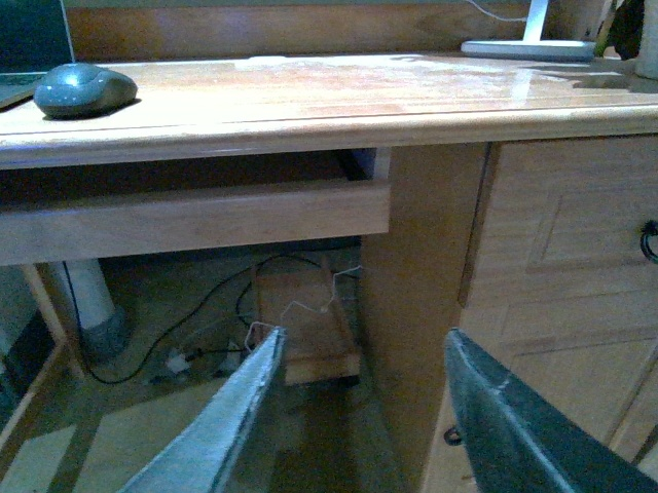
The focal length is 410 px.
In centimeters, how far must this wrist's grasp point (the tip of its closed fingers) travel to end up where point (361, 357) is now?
100.7

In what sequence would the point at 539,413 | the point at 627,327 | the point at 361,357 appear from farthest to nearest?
the point at 361,357
the point at 627,327
the point at 539,413

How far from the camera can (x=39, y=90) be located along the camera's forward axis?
12.44 inches

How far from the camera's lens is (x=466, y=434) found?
9.0 centimetres

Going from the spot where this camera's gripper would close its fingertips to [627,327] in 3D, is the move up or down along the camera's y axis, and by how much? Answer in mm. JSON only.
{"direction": "down", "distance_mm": 74}

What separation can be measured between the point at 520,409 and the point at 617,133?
0.384 meters

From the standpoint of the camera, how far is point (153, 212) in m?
0.317

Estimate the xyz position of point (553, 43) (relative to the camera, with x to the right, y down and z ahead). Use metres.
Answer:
(0.361, -0.335, 0.653)

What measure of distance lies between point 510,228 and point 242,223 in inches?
10.34

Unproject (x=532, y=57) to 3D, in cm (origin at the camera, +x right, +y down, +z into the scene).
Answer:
(32.8, -31.5, 65.7)

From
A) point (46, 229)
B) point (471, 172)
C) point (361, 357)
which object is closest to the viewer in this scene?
point (46, 229)

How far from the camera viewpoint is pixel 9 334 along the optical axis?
90.0 cm

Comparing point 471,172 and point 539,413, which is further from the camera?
point 471,172

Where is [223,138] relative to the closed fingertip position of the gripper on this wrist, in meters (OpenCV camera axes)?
(-0.085, -0.106, 0.199)

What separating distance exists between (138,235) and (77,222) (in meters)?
0.044

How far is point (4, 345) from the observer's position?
34.81 inches

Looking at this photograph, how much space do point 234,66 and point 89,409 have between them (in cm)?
86.8

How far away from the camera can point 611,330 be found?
0.517 metres

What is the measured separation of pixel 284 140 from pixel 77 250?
0.608ft

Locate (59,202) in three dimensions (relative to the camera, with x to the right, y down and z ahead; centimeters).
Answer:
(-20.9, -3.8, 31.4)

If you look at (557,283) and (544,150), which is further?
(557,283)

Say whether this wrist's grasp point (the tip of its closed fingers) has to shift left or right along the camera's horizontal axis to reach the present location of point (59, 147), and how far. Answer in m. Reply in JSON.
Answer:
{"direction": "left", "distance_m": 0.198}

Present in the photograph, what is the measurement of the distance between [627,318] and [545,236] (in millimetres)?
202

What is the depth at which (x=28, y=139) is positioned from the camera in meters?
0.285

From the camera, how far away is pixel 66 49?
21.17 inches

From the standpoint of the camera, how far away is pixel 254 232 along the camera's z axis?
33.8 centimetres
